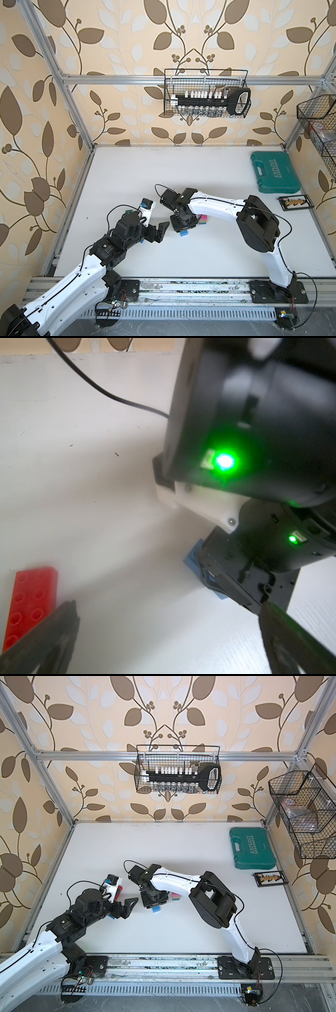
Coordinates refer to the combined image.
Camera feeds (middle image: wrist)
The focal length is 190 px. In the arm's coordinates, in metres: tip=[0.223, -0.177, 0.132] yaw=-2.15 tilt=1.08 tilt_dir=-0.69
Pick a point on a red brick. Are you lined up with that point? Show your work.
Red brick: pixel (32, 606)
Where the gripper would land if lowered vertically: (144, 626)
Offset right in the picture ≈ -0.105 m
Offset up in the picture ≈ 0.013 m
Picture right, in the arm's axes = (cos(yaw), sin(yaw)) = (cos(-2.15), sin(-2.15)) = (-0.547, -0.837)
Picture up, in the arm's axes = (-sin(yaw), cos(yaw)) = (0.837, -0.547)
Move = offset right × picture right + offset up × picture up = -0.105 × (-0.547, -0.837) + 0.013 × (0.837, -0.547) = (0.068, 0.081) m
New position = tip + move = (0.223, -0.177) + (0.068, 0.081) = (0.291, -0.096) m
Length of the move = √(0.068² + 0.081²) = 0.106 m
Lined up (within 0.02 m)? 0.106 ≥ 0.02, so no
